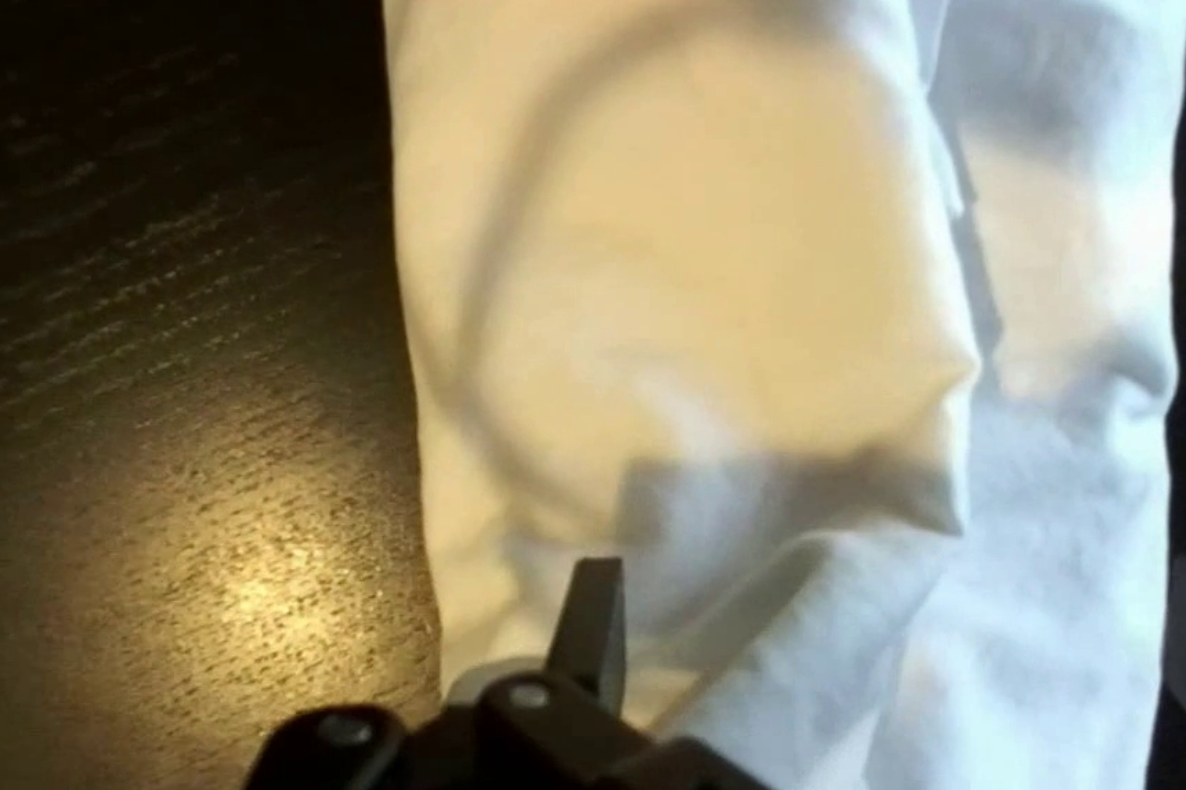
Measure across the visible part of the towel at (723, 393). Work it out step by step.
Actual size ~ 15.9 cm
Endpoints: (416, 393), (1171, 393)
Size in the image = 1171 - 416 = 755 px
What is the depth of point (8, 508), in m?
0.225
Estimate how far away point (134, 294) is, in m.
0.220
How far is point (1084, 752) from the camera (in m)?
0.206
